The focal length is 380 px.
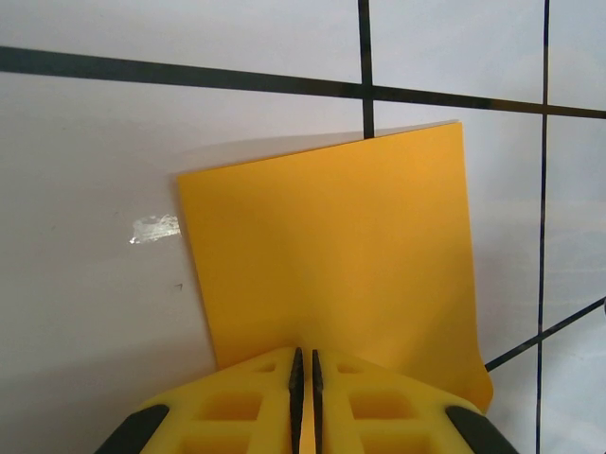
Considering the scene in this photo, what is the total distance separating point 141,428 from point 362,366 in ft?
0.14

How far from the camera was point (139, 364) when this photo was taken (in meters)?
0.07

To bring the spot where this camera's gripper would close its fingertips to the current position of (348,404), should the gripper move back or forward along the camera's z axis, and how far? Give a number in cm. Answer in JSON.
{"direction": "back", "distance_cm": 2.9}

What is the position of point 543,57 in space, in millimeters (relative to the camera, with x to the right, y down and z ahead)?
(98, -70, 151)

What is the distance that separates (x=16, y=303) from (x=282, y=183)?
56mm

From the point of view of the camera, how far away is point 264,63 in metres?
0.08

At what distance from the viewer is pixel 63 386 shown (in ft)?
0.22

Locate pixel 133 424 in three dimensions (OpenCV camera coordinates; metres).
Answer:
(-0.027, 0.031, 0.059)

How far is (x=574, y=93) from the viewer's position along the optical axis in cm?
16.9

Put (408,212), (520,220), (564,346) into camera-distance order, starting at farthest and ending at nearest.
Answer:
(564,346) → (520,220) → (408,212)

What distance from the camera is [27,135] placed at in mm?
62

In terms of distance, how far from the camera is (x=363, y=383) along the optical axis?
0.235 ft

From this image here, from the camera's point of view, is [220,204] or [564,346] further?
[564,346]

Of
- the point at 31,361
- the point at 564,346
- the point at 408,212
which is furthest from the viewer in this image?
the point at 564,346

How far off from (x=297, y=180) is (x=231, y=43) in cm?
3.3

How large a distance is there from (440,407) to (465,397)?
0.09 metres

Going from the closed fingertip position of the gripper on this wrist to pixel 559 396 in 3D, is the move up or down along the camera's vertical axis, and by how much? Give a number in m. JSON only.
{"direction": "down", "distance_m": 0.049}

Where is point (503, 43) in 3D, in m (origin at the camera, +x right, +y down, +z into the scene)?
(0.073, -0.067, 0.135)

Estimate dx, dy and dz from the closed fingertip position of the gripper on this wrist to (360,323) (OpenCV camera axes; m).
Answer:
(0.015, -0.008, 0.012)

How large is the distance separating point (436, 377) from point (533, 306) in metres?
0.07

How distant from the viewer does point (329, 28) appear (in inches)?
3.67

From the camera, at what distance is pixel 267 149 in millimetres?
86

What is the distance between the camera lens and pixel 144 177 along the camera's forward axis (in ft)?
0.24

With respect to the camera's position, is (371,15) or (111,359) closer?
(111,359)

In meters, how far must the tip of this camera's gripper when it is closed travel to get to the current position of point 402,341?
0.04

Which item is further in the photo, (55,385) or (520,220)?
(520,220)

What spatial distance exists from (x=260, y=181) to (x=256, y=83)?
2.2 cm
